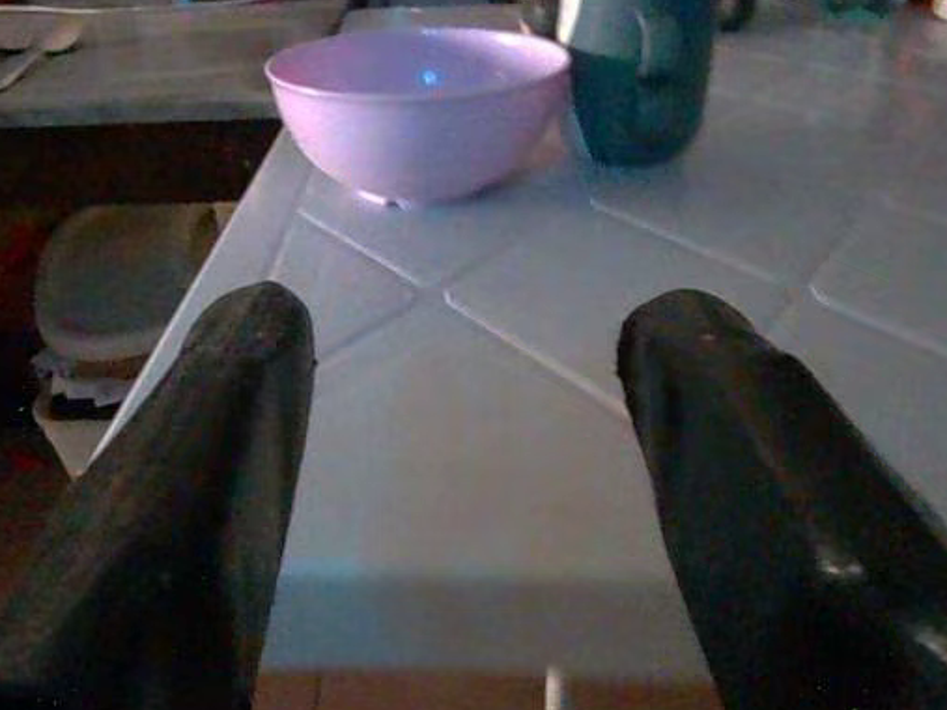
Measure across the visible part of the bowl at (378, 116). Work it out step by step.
True span: about 12.5 cm
Endpoints: (282, 116), (551, 116)
Span in the image = 551 - 282 = 269 px
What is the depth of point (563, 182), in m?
0.38
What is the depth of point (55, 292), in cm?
99.3
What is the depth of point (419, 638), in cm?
17.9
